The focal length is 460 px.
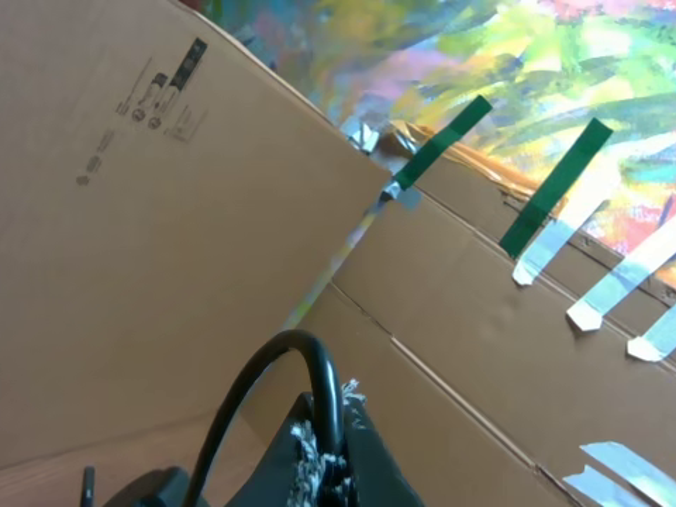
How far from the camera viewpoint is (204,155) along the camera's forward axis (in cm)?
65.4

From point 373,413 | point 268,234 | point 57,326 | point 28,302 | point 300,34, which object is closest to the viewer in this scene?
point 28,302

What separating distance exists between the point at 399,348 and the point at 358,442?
0.989 metres

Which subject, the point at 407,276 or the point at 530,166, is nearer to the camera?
the point at 530,166

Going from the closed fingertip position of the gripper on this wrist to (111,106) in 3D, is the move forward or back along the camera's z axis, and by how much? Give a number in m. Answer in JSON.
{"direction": "forward", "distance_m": 0.424}

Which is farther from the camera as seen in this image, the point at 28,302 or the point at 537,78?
the point at 537,78

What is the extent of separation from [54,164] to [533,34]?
95.3cm

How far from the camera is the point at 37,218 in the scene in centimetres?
53.4

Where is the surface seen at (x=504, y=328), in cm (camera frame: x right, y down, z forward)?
(33.7, 15.2, 92.5)

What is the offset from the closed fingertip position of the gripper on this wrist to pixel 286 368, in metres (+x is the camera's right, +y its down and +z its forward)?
(-0.132, 0.263, 1.088)

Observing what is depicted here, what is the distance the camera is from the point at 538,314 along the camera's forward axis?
89.6 centimetres

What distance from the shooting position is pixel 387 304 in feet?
3.484

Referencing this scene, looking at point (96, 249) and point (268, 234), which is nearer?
point (96, 249)

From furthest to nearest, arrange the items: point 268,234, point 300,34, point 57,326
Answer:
point 300,34 > point 268,234 > point 57,326

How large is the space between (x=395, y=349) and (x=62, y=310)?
668 mm

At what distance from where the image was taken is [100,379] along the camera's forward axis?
779 millimetres

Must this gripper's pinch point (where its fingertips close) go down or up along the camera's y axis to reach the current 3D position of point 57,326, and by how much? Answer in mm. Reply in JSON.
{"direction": "down", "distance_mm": 70}

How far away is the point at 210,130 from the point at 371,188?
47.2cm

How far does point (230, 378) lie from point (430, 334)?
49.1 centimetres

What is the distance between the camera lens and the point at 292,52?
1.307 m

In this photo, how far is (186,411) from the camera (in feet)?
3.461

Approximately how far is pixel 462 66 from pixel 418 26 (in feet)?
0.561

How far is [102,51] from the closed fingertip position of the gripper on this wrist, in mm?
517

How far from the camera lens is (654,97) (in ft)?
2.796

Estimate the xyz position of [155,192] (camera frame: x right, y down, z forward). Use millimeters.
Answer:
(-253, -85, 632)

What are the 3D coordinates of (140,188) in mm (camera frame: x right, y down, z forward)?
(-266, -88, 611)

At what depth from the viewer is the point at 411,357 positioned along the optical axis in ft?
3.336
